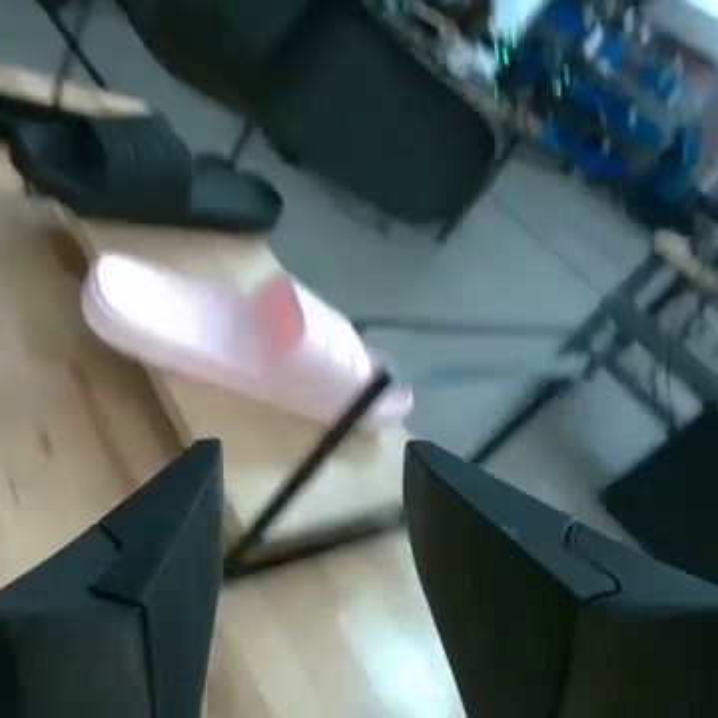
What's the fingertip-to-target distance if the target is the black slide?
Approximately 43.6 cm
